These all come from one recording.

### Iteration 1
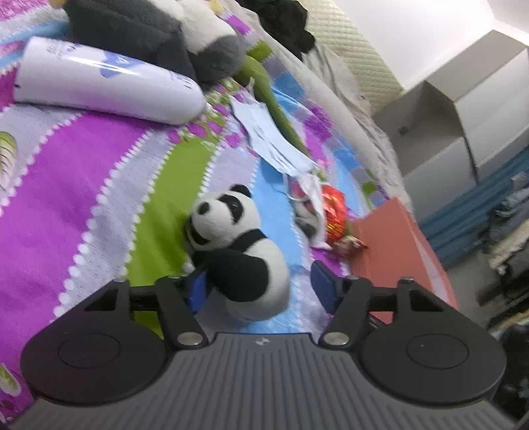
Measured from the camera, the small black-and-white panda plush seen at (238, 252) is 15.3 cm away.

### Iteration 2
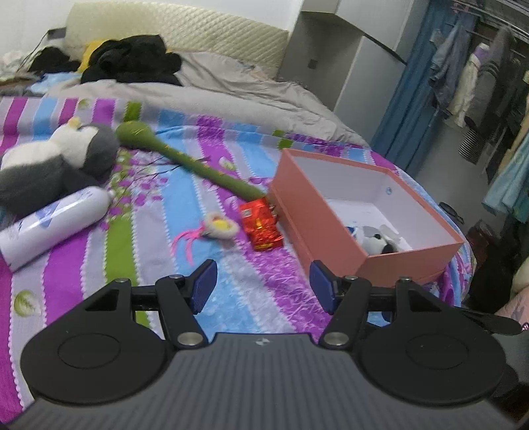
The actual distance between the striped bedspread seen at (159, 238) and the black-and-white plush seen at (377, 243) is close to 38.1 cm.

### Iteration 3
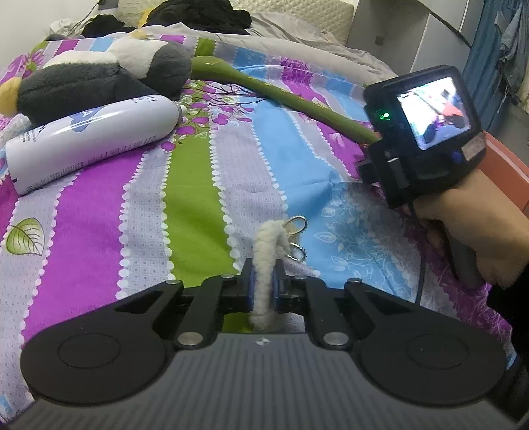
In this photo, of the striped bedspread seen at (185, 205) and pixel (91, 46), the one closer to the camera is the striped bedspread seen at (185, 205).
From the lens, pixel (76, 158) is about 19.4 cm away.
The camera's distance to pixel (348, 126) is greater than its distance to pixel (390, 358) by 34.4 cm.
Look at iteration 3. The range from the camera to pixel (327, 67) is 60.3 cm.
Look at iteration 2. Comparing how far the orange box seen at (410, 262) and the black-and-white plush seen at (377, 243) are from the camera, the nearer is the orange box.
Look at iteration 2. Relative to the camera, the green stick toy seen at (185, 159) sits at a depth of 54.5 cm.
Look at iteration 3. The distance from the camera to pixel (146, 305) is 7.8 cm.
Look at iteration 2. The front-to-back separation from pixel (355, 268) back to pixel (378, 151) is 215.4 cm.
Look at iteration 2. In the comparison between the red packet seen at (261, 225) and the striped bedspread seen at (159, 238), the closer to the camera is the striped bedspread.
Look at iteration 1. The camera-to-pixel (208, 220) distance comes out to 16.1 cm.
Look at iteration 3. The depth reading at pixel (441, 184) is 14.4 cm.
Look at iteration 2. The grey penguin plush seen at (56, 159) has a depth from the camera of 31.6 cm.
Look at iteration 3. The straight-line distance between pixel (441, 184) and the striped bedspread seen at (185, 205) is 19.8 cm.
